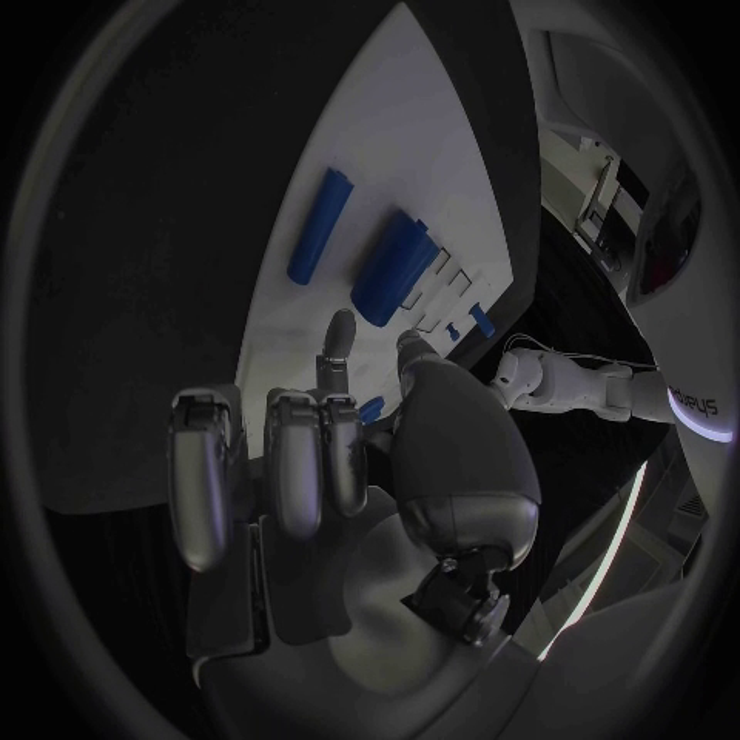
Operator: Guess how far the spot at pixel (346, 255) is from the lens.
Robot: Maybe 12.7 centimeters.
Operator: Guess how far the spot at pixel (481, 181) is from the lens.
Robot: Maybe 12.9 centimeters.
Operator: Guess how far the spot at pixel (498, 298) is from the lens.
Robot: Maybe 33.8 centimeters.
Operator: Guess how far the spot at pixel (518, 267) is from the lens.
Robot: Maybe 29.4 centimeters.
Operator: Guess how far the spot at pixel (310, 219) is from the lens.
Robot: Maybe 8.9 centimeters.
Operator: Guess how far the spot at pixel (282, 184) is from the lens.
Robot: Maybe 8.1 centimeters.
